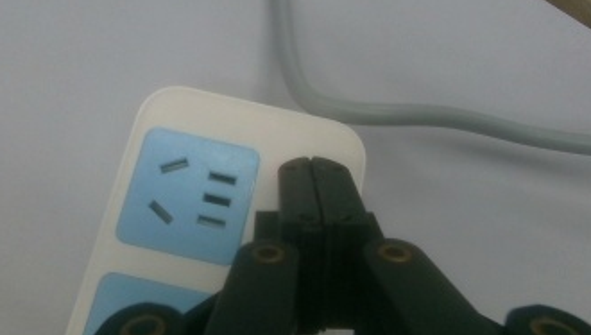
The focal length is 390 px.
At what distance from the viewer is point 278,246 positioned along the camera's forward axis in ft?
0.244

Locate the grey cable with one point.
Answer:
(453, 120)

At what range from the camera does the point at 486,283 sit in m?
0.147

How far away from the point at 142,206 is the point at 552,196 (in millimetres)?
153

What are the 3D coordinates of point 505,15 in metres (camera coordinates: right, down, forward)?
(0.093, -0.068, 0.176)

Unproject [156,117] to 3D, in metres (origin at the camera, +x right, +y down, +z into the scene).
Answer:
(-0.042, -0.015, 0.117)

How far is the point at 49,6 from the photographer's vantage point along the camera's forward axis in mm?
150

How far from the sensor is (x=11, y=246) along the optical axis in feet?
0.424

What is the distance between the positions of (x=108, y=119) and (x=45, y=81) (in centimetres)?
2.9

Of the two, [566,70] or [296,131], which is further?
[566,70]

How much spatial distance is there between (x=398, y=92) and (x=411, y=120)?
3.5cm

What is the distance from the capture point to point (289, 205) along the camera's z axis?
8.3 centimetres

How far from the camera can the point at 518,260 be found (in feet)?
0.493

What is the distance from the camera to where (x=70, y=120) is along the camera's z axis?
141 mm

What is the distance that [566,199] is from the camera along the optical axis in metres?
0.158

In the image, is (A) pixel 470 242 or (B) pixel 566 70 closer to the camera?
(A) pixel 470 242

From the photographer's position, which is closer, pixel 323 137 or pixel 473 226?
pixel 323 137

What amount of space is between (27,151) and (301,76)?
0.351ft
